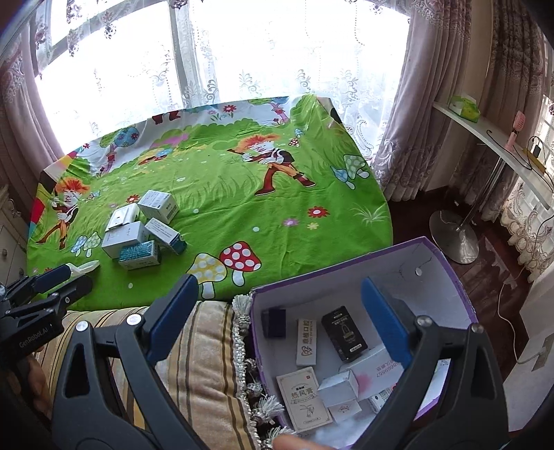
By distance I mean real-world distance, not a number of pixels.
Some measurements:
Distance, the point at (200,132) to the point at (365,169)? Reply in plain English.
488 millimeters or so.

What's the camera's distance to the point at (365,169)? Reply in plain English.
Its depth is about 386 millimeters.

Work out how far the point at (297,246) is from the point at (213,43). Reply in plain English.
About 718 millimeters.

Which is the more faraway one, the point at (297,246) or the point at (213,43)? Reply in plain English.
Looks like the point at (213,43).

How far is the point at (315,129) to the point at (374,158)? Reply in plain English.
It comes to 741 millimeters.

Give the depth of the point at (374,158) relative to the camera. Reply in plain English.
That's 1078 millimeters.

